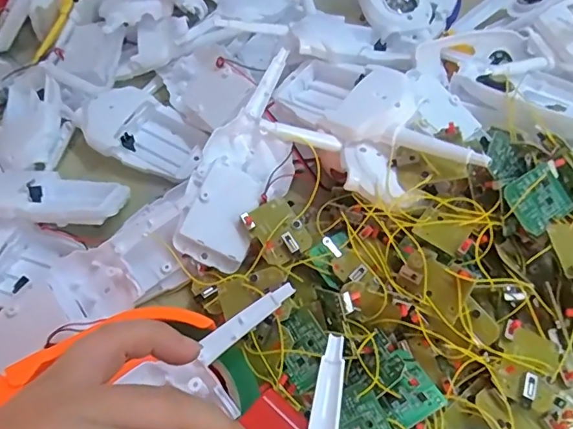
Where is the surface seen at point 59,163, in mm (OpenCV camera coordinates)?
(-188, -42, 403)

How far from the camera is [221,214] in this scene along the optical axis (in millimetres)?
322

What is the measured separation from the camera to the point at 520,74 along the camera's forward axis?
378mm

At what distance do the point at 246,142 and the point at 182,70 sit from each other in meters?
0.116

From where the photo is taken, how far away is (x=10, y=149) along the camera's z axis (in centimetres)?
39.2

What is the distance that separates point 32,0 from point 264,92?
0.258 meters

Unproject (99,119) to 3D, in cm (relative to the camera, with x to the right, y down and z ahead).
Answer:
(-14.8, -7.6, 38.7)

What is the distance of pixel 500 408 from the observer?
10.60 inches

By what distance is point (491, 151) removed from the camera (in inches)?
11.90

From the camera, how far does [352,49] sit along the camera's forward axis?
0.366m

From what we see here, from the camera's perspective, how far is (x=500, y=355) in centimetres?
27.9

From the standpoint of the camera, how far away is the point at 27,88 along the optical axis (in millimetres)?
437

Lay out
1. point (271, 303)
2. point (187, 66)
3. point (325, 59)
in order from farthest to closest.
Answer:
point (187, 66)
point (325, 59)
point (271, 303)

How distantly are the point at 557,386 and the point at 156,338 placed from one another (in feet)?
0.748

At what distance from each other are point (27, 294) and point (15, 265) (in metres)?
0.046

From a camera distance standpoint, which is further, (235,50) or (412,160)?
(235,50)

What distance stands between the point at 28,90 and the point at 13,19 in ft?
0.240

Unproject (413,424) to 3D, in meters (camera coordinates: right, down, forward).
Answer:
(0.070, 0.116, 0.269)

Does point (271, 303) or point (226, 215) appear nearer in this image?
point (271, 303)

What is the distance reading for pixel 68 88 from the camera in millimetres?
449

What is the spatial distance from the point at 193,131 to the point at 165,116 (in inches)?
1.23

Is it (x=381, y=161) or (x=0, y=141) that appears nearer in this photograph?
(x=381, y=161)

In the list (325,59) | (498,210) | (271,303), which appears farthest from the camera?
(325,59)
